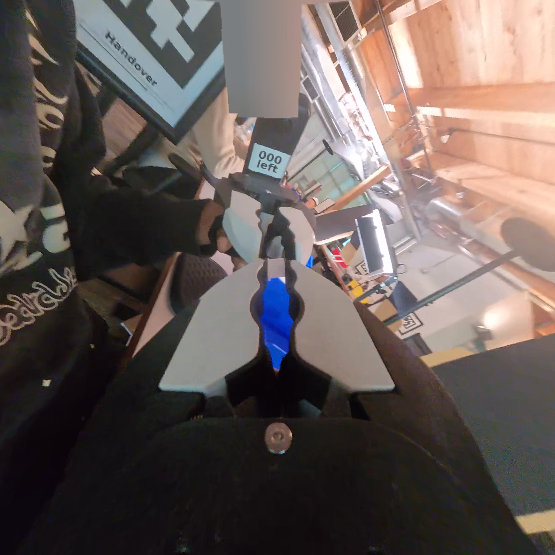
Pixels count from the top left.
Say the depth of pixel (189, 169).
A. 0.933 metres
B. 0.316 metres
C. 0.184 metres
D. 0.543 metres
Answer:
A
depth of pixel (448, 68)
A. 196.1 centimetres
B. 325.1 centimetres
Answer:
B
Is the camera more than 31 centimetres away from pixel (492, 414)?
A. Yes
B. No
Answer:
A
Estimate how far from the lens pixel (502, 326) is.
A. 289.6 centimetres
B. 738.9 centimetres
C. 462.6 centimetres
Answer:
C
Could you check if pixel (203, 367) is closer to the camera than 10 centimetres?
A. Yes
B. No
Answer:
A
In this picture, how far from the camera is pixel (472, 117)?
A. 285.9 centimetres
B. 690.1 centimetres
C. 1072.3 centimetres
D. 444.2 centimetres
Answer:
A
